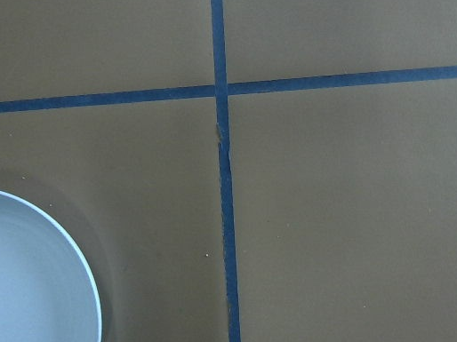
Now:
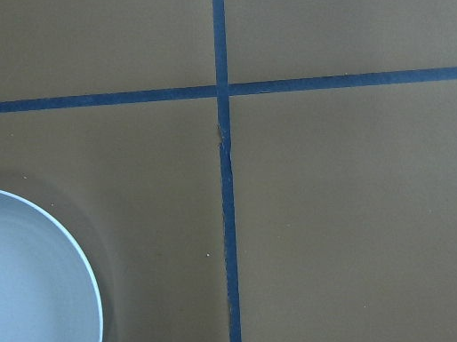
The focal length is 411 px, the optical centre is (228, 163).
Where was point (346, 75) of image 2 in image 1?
[345, 74]
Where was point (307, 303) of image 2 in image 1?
[306, 303]
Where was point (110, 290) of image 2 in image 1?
[109, 290]
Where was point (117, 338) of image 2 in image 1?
[116, 338]
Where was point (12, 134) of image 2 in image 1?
[10, 134]
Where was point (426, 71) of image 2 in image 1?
[425, 70]
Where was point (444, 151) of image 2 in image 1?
[444, 150]
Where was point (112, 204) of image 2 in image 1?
[111, 204]
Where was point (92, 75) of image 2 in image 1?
[90, 74]
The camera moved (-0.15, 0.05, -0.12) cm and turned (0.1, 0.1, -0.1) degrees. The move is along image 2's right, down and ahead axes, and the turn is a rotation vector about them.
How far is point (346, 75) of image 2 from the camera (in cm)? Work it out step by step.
In image 1: (345, 74)
Lens distortion: small
Without the rotation = (345, 74) rotated by (-0.1, -0.1, 0.1) degrees = (344, 75)
Disparity in x = 344 - 346 = -2 px, too small to triangulate
Depth ≈ 34.7 cm
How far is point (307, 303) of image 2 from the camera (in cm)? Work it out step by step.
In image 1: (306, 303)
Lens distortion: small
Without the rotation = (306, 303) rotated by (-0.1, -0.1, 0.1) degrees = (305, 304)
Disparity in x = 305 - 307 = -2 px, too small to triangulate
Depth ≈ 35.0 cm
